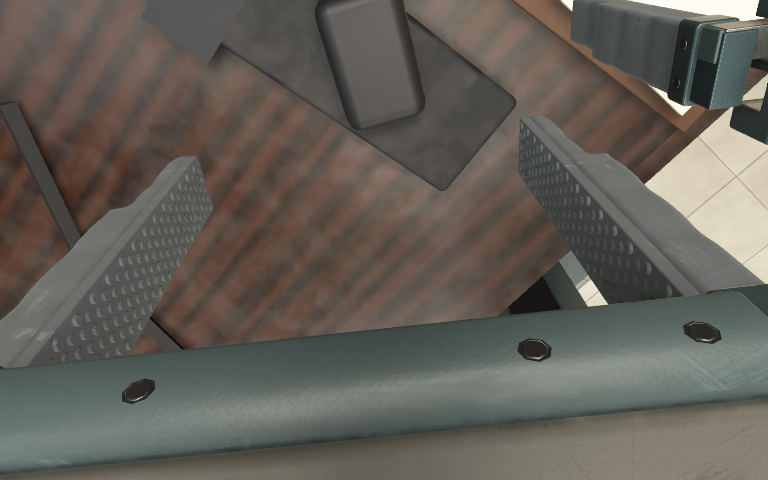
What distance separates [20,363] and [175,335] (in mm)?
696

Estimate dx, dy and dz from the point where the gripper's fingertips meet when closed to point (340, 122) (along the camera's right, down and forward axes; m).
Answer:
(-0.040, -0.103, 0.368)

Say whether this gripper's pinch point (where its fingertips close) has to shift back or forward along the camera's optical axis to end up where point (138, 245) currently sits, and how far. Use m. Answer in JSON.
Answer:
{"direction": "back", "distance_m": 0.059}

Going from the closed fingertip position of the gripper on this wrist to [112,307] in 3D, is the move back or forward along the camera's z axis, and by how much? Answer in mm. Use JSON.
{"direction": "back", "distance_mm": 76}

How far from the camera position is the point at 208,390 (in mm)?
73

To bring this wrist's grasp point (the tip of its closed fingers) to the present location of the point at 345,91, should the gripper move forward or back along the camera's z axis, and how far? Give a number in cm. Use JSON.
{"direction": "forward", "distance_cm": 31.8}

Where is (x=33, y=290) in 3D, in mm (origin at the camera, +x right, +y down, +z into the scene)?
(-86, 12, 123)

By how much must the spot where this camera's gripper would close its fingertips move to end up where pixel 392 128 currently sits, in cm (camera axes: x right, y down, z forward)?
(1.9, -9.8, 37.3)

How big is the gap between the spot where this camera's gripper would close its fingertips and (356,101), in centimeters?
34.2

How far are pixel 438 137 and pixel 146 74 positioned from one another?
336mm

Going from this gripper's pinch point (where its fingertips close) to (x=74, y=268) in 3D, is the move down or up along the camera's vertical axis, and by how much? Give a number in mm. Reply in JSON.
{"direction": "down", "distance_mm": 38}

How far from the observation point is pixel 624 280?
11.9cm

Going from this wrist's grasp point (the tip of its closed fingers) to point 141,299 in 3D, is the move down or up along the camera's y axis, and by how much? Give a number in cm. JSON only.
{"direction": "down", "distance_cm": 4.8}

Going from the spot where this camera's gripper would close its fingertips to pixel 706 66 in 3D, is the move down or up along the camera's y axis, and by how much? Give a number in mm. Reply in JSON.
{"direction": "up", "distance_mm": 26}

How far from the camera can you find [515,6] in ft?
1.770

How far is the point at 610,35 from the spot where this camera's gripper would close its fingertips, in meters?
0.128

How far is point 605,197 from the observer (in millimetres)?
134

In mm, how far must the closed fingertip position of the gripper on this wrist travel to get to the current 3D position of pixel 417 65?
354

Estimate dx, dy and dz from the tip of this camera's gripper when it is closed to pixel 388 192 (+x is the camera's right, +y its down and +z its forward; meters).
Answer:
(0.015, -0.030, 0.437)

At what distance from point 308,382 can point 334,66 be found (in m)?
0.485
